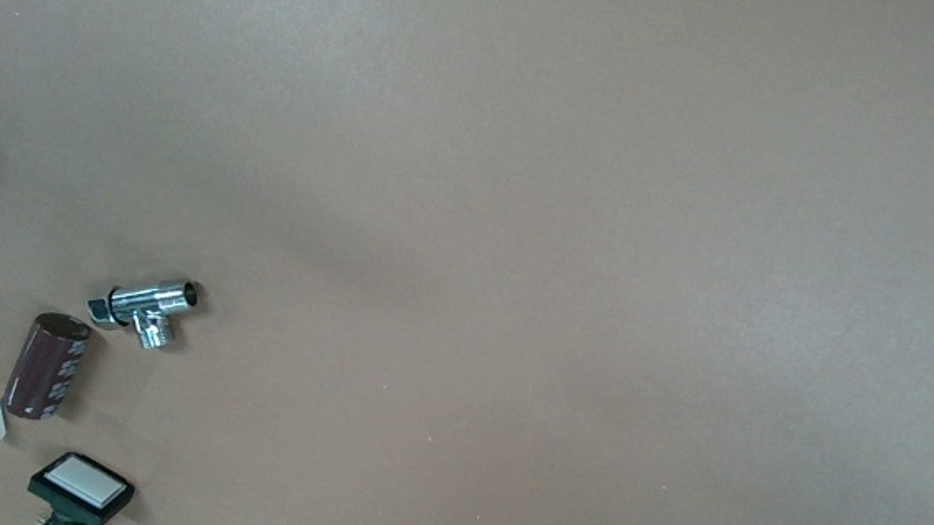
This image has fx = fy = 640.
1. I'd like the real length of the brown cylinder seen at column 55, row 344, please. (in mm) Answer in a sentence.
That's around 66 millimeters.
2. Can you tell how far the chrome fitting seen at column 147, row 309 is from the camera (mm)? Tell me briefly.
Somewhere near 372 millimeters.
